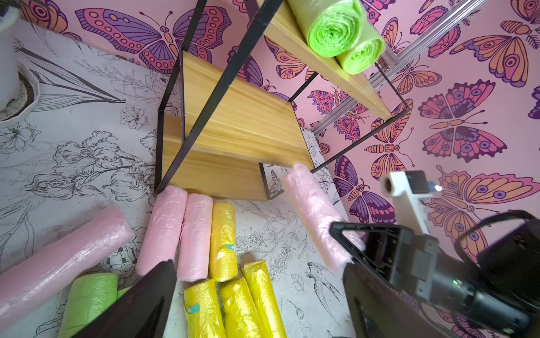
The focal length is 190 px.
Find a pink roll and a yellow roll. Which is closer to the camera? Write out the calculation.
Pink roll: at (45, 279), depth ≈ 21.6 cm
Yellow roll: at (201, 305), depth ≈ 29.3 cm
Compare the depths: 21.6 < 29.3
Answer: pink roll
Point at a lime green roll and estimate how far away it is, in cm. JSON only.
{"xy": [330, 21], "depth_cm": 17.6}
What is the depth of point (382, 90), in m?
0.772
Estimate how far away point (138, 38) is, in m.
0.475
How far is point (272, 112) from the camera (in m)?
0.436
